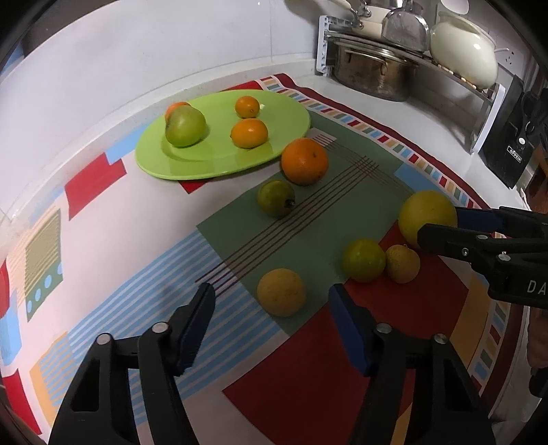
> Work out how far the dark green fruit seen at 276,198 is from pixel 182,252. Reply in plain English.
Straight-line distance, the dark green fruit seen at 276,198 to pixel 182,252: 8.2 cm.
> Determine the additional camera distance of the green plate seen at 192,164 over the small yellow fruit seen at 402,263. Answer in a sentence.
Depth-wise, the green plate seen at 192,164 exceeds the small yellow fruit seen at 402,263 by 7.0 cm.
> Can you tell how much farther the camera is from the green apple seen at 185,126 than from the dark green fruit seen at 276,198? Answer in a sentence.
The green apple seen at 185,126 is more remote from the camera than the dark green fruit seen at 276,198 by 4.3 cm.
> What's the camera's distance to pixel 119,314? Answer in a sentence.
The distance from the camera to pixel 119,314 is 12.2 cm.
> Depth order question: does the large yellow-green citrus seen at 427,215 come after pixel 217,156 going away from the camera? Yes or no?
No.
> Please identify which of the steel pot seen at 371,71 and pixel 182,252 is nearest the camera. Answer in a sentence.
From the camera's viewpoint, the closer of the steel pot seen at 371,71 and pixel 182,252 is pixel 182,252.
